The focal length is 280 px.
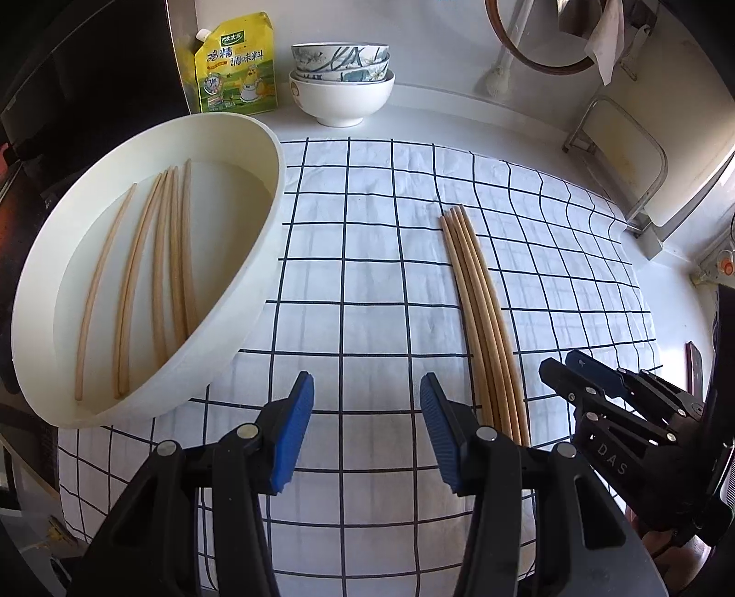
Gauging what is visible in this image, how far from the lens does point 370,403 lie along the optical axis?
0.573ft

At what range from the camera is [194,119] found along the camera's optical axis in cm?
19.0

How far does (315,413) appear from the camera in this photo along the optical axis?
0.555 ft

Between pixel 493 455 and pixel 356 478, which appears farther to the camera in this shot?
pixel 356 478

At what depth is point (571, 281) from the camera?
0.240m

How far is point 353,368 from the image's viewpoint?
0.184m

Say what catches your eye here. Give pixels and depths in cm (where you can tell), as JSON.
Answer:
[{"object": "checked cloth", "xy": [367, 256], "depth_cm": 22.4}, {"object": "white basin", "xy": [257, 256], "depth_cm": 12.5}, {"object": "yellow seasoning pouch", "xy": [236, 64]}]

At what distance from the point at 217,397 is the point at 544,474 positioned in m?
0.187

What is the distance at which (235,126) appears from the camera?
191mm

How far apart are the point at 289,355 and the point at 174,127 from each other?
0.856ft

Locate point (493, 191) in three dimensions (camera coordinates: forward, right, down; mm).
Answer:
(278, 144, -133)

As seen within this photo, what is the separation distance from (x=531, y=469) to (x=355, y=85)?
1.143 feet

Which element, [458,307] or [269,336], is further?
[458,307]

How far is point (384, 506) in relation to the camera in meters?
0.145

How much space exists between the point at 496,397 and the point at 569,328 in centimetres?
11.5

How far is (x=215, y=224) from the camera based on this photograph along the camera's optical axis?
7.77 inches

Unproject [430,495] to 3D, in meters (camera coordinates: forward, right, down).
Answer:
(0.150, 0.041, 0.122)

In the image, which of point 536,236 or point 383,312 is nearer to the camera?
point 383,312
